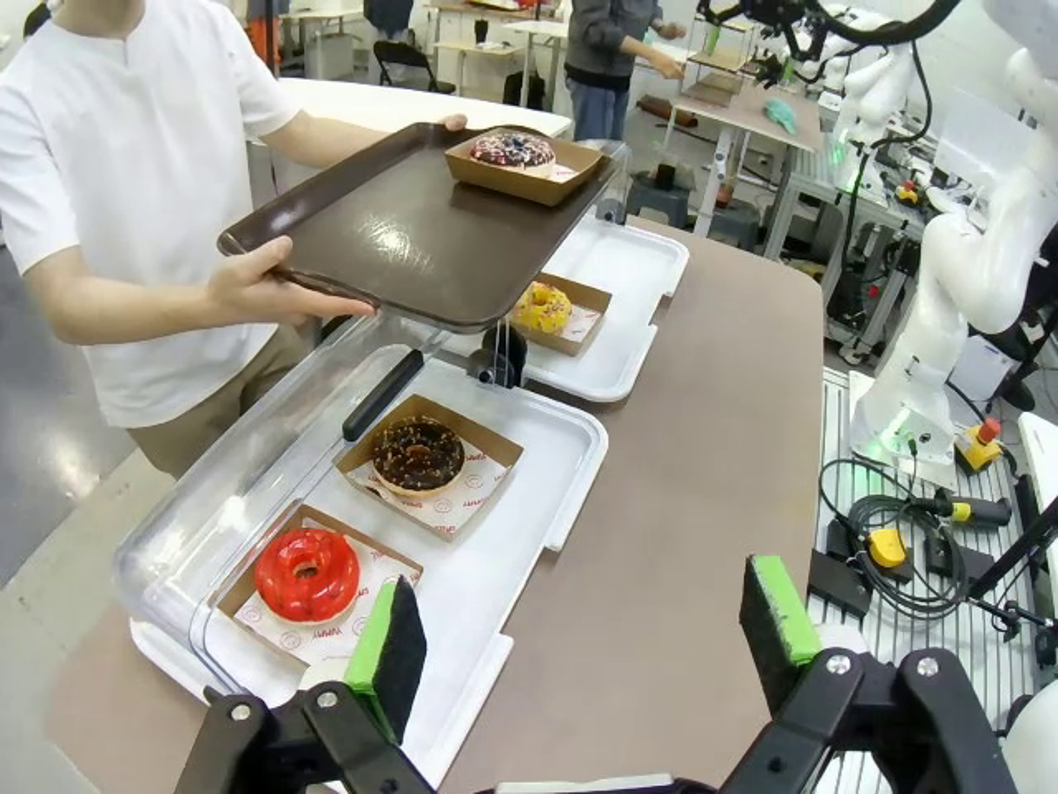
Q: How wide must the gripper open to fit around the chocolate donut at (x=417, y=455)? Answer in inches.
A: The real width of the chocolate donut at (x=417, y=455) is roughly 4 inches.
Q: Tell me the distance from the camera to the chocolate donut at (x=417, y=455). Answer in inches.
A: The distance between the lens and the chocolate donut at (x=417, y=455) is 23 inches.
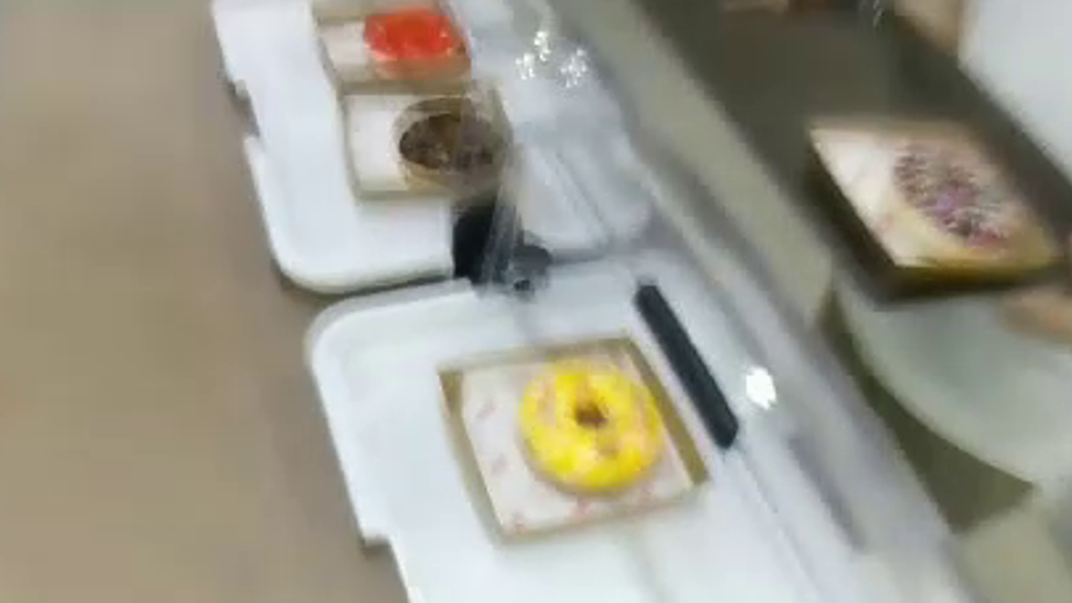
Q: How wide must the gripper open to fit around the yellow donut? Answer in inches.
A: The real width of the yellow donut is roughly 4 inches.
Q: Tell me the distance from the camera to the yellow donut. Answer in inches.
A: The distance between the lens and the yellow donut is 24 inches.
